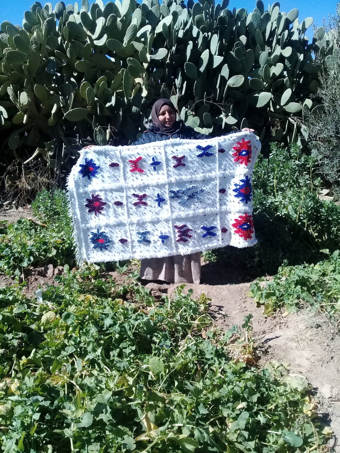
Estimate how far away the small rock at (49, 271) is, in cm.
403.1
